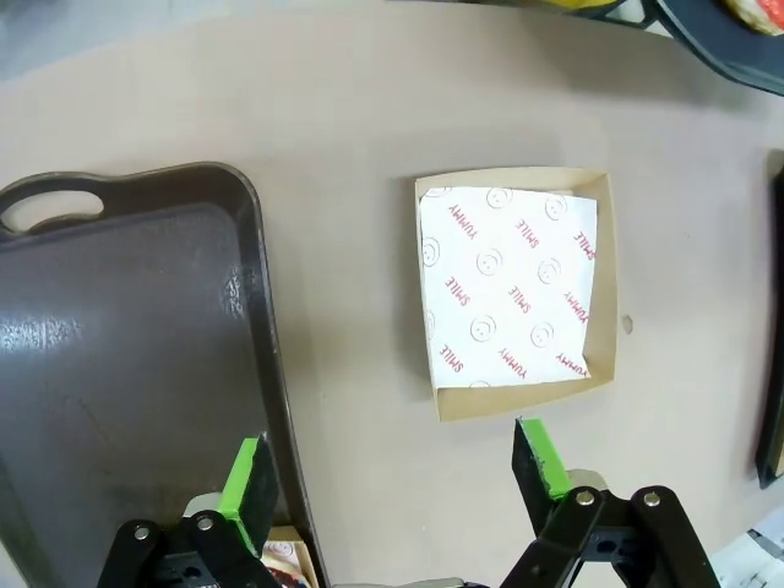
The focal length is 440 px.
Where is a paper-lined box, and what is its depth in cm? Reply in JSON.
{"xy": [463, 401], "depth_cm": 27.5}
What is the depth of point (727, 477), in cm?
36.8
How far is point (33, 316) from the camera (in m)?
0.230
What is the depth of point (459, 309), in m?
0.280
